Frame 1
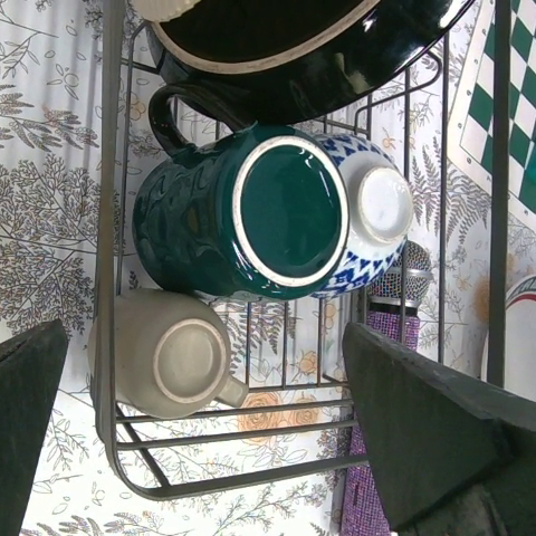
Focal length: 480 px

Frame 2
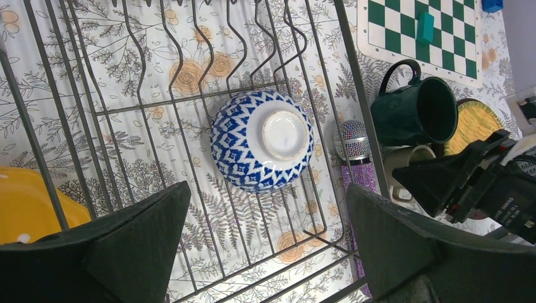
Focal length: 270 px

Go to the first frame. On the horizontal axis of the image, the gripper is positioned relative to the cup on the right.
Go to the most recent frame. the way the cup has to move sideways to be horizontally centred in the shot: left.
